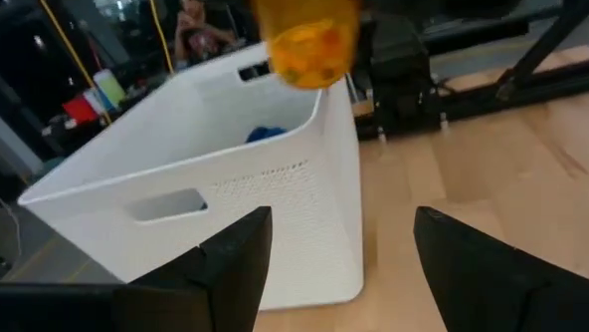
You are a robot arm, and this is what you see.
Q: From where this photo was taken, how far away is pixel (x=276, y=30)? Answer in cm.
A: 12.0 centimetres.
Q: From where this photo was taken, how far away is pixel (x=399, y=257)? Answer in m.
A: 0.366 metres.
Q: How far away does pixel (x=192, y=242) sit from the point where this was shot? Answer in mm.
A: 299 millimetres.
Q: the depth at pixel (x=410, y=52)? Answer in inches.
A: 19.5 inches.
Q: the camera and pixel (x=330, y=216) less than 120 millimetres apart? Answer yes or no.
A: No.
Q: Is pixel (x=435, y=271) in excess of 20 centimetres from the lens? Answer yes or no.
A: No.
